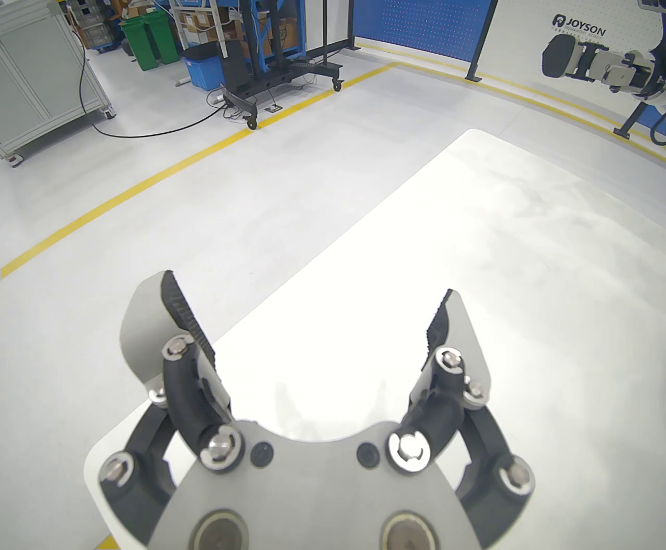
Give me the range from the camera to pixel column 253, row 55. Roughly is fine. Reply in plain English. About 1887mm.
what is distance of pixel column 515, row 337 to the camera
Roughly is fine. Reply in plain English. It's roughly 336mm from the lens.
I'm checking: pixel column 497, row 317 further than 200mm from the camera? Yes
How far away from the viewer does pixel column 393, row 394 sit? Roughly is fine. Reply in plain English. That's 291mm.
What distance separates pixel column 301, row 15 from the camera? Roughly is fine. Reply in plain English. Depth: 2285mm.
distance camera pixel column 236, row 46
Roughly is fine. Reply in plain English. The camera is 1702mm from pixel column 236, row 46.
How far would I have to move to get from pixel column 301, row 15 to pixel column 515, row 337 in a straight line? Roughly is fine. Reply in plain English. I'd say 3339mm.
